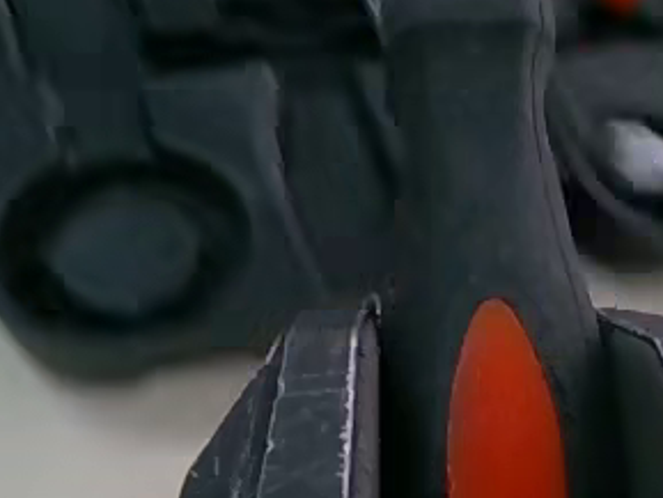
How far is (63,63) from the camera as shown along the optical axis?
0.870 feet

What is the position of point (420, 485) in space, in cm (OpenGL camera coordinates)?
(0.8, -2.1, -7.9)

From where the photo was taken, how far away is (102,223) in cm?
22.3

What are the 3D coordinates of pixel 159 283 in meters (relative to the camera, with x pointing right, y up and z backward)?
(-0.039, -0.008, -0.214)

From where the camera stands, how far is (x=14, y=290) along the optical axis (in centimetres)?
20.7

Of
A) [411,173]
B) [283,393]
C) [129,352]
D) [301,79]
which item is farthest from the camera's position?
[301,79]

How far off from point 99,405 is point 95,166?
0.195ft

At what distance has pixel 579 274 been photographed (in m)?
0.094

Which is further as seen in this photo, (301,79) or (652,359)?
(301,79)

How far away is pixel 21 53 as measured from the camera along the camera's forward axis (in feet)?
0.811

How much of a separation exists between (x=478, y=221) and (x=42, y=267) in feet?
0.481

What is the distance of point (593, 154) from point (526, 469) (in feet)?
0.575

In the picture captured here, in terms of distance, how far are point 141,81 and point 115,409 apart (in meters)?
0.097

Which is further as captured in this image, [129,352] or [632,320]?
[129,352]

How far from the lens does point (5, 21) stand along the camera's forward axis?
0.249 meters

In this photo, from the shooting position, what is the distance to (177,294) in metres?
0.212

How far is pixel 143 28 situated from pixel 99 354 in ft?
0.351

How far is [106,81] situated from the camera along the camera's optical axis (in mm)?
263

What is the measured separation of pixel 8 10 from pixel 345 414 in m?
0.216

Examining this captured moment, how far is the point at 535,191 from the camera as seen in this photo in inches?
3.76

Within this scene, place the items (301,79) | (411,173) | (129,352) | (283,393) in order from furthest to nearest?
1. (301,79)
2. (129,352)
3. (411,173)
4. (283,393)

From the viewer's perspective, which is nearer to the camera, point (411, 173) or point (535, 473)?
point (535, 473)

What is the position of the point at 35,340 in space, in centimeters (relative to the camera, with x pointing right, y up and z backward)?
(-6.1, -2.0, -19.7)
